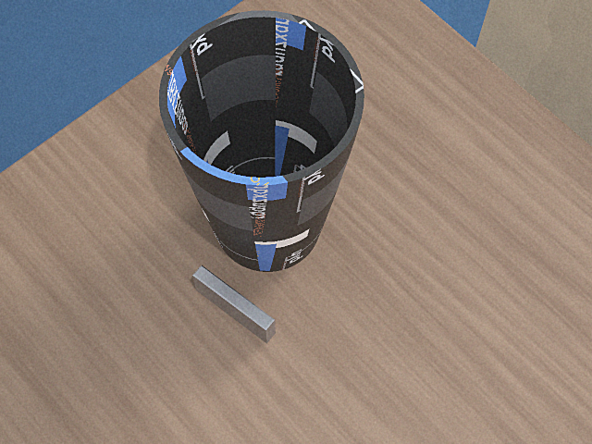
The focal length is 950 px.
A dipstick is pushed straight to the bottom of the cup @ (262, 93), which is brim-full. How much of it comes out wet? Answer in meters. around 0.143 m
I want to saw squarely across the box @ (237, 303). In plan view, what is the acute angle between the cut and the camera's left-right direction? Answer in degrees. around 53°
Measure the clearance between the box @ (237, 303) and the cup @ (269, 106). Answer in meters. around 0.017 m
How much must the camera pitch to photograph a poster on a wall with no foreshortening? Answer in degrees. around 65°
